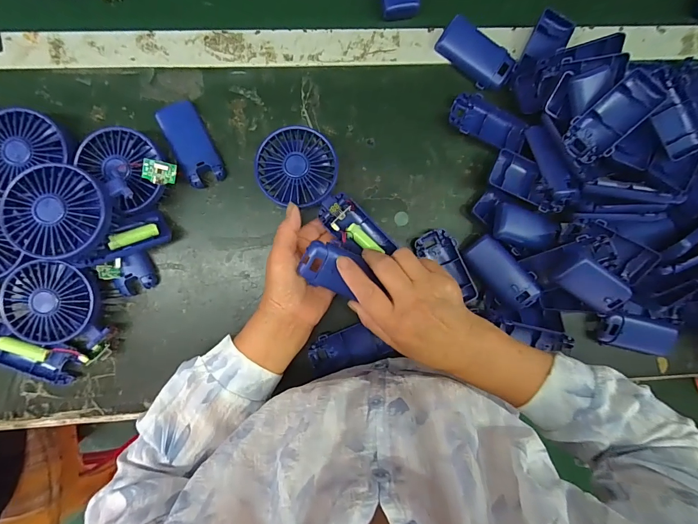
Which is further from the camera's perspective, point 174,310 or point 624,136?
point 174,310

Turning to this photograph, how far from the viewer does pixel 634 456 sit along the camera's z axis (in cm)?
29.6

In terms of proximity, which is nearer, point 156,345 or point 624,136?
point 624,136

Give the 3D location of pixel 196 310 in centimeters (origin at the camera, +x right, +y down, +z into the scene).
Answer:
(-18.0, 5.6, 41.9)

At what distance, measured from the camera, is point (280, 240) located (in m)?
0.354

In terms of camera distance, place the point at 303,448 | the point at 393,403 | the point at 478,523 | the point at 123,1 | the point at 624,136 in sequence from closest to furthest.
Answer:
the point at 478,523, the point at 303,448, the point at 393,403, the point at 624,136, the point at 123,1

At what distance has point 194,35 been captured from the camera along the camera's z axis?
1.286 feet

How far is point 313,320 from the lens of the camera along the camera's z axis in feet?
1.215

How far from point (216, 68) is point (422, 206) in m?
0.284

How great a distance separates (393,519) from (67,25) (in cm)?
58.1

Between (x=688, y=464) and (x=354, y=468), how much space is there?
9.91 inches

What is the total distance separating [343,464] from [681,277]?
0.397m

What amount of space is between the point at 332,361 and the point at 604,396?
0.865 ft

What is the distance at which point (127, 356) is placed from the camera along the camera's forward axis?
41.7cm

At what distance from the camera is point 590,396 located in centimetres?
31.2

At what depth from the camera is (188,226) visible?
0.414 metres

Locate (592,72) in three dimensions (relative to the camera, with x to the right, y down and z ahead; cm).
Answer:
(24.6, -19.2, 36.4)

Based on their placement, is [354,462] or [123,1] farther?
[123,1]

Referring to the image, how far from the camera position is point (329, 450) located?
0.899ft

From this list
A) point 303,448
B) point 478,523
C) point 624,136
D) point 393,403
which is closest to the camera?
point 478,523

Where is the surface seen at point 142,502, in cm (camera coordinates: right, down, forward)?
(-16.1, 18.7, 28.0)

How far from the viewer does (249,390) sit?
352 millimetres

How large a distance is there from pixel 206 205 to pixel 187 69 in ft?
0.499
